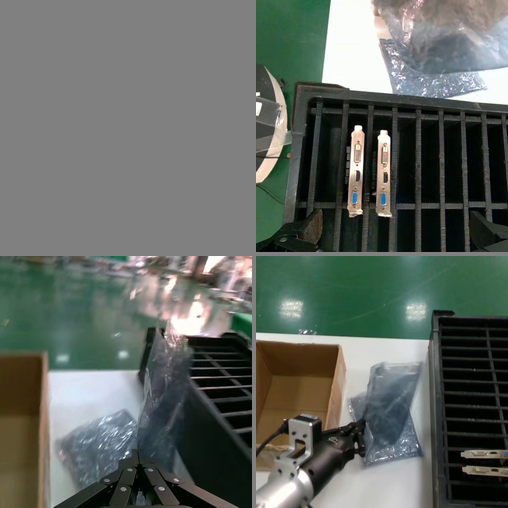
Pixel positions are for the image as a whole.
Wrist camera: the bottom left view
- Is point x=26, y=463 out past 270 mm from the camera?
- Yes.
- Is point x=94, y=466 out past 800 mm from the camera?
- No.
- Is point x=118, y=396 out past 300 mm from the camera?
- Yes.
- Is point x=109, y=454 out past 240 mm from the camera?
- Yes.
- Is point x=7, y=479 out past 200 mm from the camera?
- Yes.
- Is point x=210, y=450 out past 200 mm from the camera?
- Yes.
